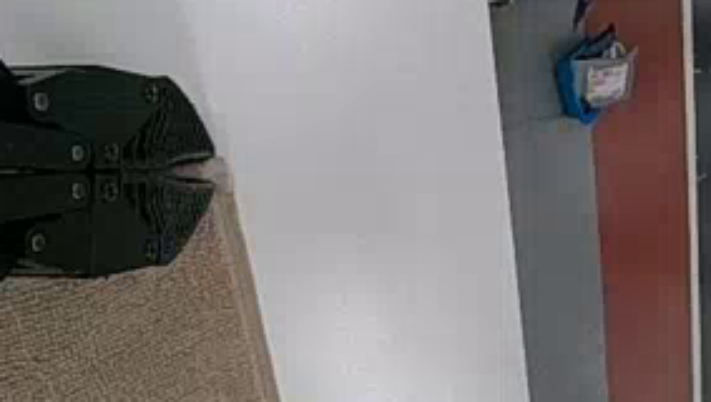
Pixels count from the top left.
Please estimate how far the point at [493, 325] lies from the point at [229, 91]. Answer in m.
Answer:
0.213 m
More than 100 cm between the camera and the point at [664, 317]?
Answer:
yes
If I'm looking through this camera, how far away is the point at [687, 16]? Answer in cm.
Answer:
233.3 cm
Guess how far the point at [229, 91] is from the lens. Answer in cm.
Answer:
22.8 cm
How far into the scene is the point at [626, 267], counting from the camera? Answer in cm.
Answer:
214.9 cm
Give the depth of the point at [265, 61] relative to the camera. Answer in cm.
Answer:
23.5 cm
